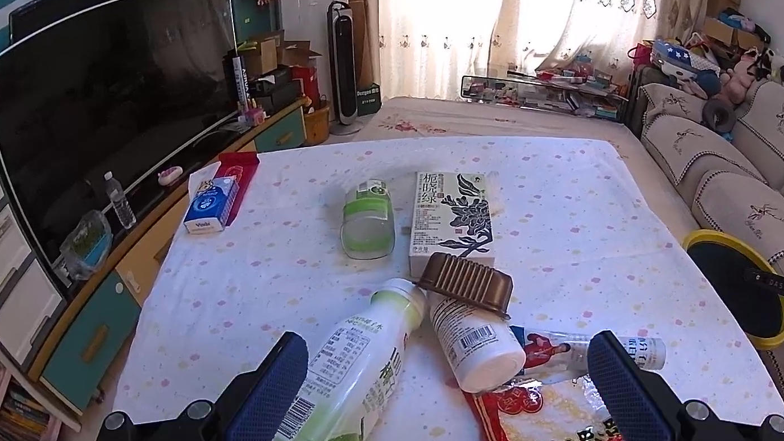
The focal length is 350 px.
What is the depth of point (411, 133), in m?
1.86
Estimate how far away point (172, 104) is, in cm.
119.0
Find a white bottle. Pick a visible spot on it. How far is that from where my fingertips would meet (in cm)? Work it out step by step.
Where the fingertips would meet: pixel (442, 332), depth: about 13.1 cm
White bottle: pixel (485, 355), depth: about 19.5 cm
Ahead = object depth - fingertip depth = 19.5 - 13.1 = 6.4 cm
Right of the fingertips: about 2.5 cm
Down from the fingertips: about 3.1 cm
Distance = sqrt(ahead^2 + right^2 + down^2) = sqrt(6.4^2 + 2.5^2 + 3.1^2) = 7.5 cm
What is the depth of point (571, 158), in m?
0.46
